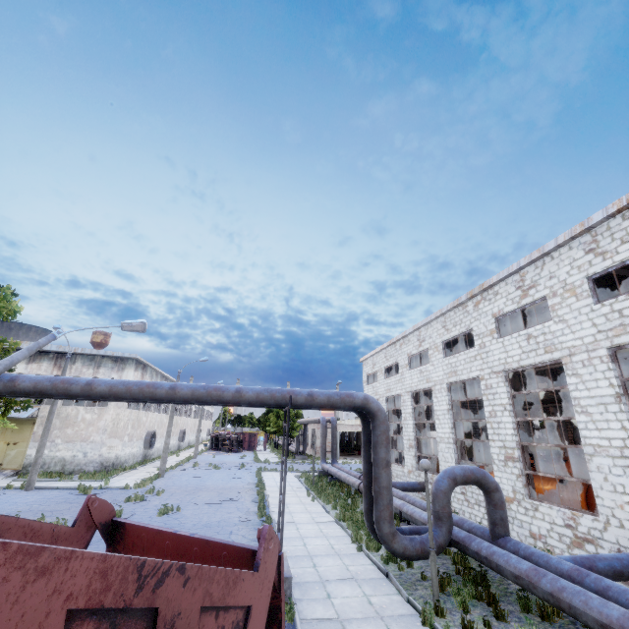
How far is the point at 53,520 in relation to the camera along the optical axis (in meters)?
14.1

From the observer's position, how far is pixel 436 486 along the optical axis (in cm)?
980

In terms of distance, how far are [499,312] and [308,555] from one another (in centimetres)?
1302

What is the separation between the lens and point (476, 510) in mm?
15211

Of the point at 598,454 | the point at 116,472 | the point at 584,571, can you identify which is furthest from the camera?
the point at 116,472

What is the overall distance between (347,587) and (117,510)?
38.8 ft

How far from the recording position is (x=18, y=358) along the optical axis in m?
9.02

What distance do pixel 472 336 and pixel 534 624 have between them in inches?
727

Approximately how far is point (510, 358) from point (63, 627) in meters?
15.9

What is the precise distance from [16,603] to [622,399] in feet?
44.7

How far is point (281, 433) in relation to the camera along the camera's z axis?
4528cm

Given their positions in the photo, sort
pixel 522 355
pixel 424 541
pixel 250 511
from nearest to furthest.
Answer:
pixel 424 541 < pixel 522 355 < pixel 250 511

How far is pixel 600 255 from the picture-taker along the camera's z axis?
419 inches

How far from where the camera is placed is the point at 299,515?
16125 mm

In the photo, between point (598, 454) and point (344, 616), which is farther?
point (598, 454)

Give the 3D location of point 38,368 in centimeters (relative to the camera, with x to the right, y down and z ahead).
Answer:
(-2430, 472, 2772)

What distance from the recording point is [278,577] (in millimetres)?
3576

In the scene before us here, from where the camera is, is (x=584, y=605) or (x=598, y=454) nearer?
(x=584, y=605)

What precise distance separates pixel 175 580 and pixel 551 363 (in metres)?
14.2

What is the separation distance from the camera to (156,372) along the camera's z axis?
36594 mm

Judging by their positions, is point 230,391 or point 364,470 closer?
point 230,391

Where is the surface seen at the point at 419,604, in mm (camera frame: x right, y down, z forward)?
(2707, 7510, 8133)

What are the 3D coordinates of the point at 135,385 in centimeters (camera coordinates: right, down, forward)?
(-513, 204, 900)
